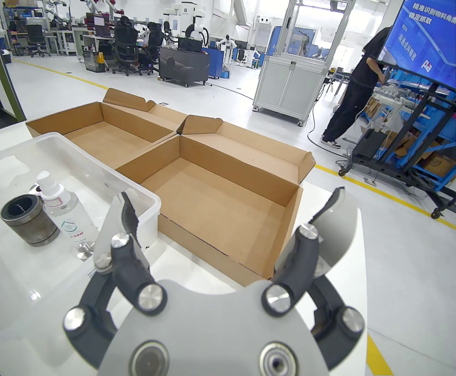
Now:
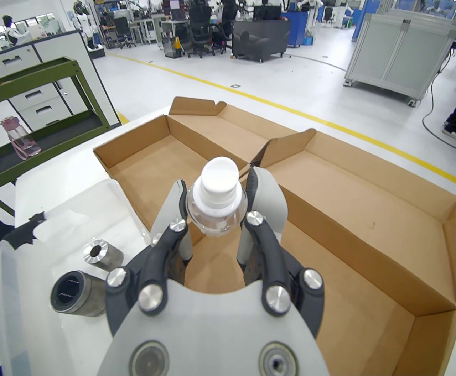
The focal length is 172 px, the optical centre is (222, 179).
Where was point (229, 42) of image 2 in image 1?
[156, 66]
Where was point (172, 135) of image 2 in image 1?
[106, 121]
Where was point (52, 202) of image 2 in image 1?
out of view
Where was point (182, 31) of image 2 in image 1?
[107, 48]
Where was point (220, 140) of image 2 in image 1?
[152, 120]
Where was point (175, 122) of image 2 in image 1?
[110, 107]
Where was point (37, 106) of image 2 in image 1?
out of view
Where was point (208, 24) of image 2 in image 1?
[135, 45]
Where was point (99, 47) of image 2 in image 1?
[5, 52]
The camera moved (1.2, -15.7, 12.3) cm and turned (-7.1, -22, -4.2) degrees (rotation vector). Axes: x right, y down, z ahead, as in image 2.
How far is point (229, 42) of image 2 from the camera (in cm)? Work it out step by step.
Match in image 1: (156, 66)
Lens distortion: too large to triangulate
Estimated depth: about 383.8 cm
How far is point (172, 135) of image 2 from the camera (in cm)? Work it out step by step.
Match in image 1: (106, 121)
Lens distortion: small
With the camera's turn undone = (106, 121) rotated by (7.1, 22, 4.2) degrees = (187, 102)
Parallax in y = 102 - 135 = -33 px
Pixels from centre = 102 - 179 = -77 px
Depth = (focal length * move down - pixels from centre * move ahead) / parallax = (172 * (-15.7) - (-77) * 12.3) / (-33) = (-2700.4 - (-947.1)) / (-33) = -1753.3 / (-33) = 53.1 cm
